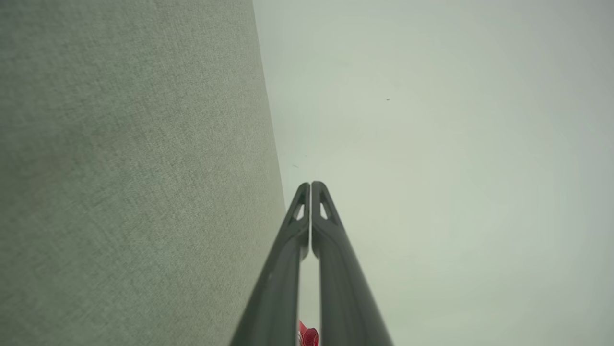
Kindly provide the distance between point (305, 83) and point (373, 112).
Options: 33 centimetres | 18 centimetres
-> 18 centimetres
What is the depth value of point (363, 81)?
Options: 177 centimetres | 97 centimetres | 53 centimetres
-> 53 centimetres
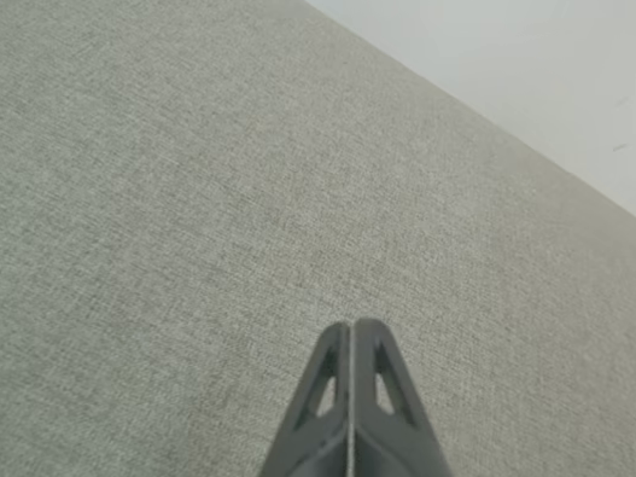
Kindly provide the distance between point (41, 210) and point (503, 216).
Options: 33 centimetres | 22 centimetres | 50 centimetres
-> 22 centimetres
What is the depth value of point (222, 314)?
Options: 81 centimetres | 18 centimetres | 49 centimetres | 30 centimetres
-> 18 centimetres
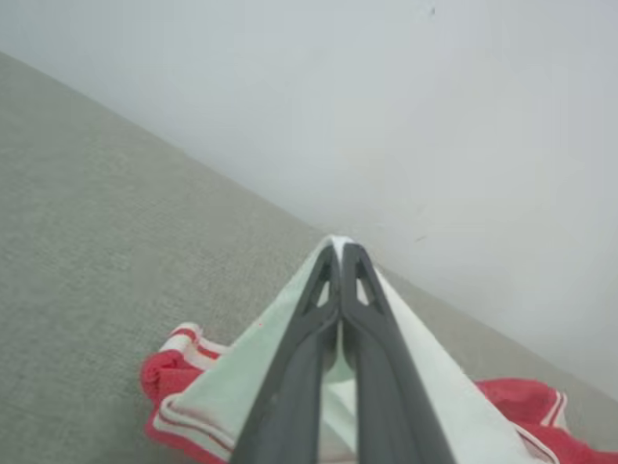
Kindly provide the distance between point (590, 147) and point (446, 165).
Options: 6 centimetres | 20 centimetres | 3 centimetres | 11 centimetres
-> 20 centimetres
What is the depth value of point (96, 64)?
Options: 12 centimetres | 31 centimetres | 49 centimetres | 19 centimetres
-> 49 centimetres
